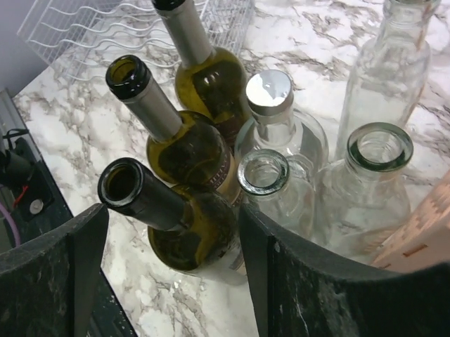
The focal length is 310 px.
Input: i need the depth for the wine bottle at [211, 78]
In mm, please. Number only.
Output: 277
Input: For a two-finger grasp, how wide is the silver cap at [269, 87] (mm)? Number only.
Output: 32
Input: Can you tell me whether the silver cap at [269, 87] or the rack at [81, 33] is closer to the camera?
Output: silver cap
